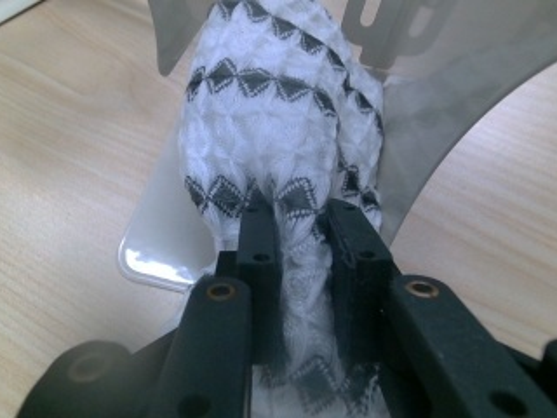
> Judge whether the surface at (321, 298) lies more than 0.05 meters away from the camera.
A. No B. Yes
B.
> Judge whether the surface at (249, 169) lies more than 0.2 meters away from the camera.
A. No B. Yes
A.
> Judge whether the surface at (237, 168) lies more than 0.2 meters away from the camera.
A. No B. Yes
A.
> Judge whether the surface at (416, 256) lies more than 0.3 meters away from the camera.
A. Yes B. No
B.
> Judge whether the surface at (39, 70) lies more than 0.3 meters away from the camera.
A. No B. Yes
A.
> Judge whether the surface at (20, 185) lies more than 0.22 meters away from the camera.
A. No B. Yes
A.
